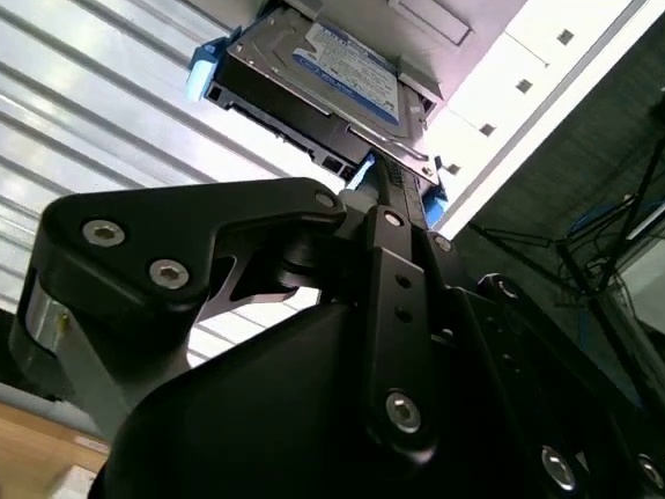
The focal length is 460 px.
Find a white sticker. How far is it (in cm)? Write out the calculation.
Pixel: (348, 65)
Endpoints: (306, 38), (397, 98)
Size in the image = √((397 - 306)² + (98 - 38)²) = 109 px
Physical size ≈ 5.6 cm
Depth = focal length × physical size / size in the image = 460 × 5.6 / 109 = 23.6 cm
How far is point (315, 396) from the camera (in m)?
0.071
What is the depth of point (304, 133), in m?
0.186
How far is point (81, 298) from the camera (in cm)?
7.3
